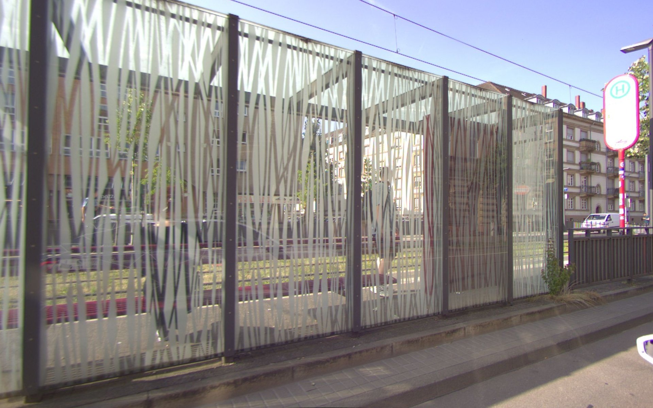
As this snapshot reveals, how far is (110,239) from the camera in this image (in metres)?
2.31

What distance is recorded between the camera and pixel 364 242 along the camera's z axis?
3.42 m

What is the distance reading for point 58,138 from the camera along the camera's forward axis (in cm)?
213

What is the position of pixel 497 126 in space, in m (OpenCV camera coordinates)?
(2.21, -1.01, 4.41)

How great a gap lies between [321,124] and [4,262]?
10.1 meters

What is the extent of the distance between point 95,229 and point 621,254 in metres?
7.53

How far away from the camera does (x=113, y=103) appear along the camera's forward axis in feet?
7.52

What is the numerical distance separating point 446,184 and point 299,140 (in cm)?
205

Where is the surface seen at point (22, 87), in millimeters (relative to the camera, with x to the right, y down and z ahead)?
(-1854, -690, 2026)

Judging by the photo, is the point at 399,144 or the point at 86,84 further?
the point at 399,144

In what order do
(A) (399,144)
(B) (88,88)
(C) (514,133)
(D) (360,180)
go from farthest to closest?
(C) (514,133)
(A) (399,144)
(D) (360,180)
(B) (88,88)

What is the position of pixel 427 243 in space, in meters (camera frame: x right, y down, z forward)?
(1.14, 0.41, 3.91)

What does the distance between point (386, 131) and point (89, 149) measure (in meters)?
2.54

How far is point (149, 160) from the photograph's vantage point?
2.37 m

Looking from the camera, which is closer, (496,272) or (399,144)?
(399,144)

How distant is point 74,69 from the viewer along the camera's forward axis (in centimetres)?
217

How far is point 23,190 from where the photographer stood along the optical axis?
2026 millimetres

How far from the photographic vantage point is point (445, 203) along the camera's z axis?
395 cm

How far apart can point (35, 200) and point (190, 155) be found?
0.94 meters

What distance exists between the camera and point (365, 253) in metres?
3.34

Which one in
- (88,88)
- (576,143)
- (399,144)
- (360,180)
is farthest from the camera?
(576,143)

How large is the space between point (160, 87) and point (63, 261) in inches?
362

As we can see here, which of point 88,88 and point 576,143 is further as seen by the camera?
point 576,143
